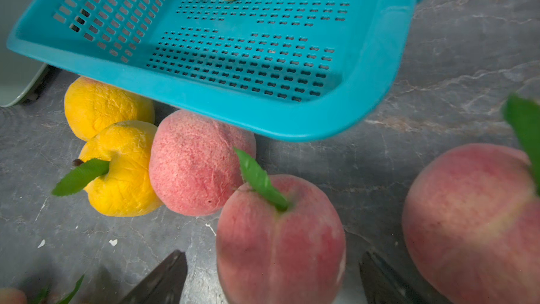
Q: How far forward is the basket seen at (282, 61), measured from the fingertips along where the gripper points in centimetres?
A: 15.5 centimetres
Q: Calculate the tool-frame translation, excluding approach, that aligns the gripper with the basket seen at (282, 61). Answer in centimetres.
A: right: 0.8 centimetres and up: 5.0 centimetres
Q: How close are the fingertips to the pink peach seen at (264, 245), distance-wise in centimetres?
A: 0.8 centimetres
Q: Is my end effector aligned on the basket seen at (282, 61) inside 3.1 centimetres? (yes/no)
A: no
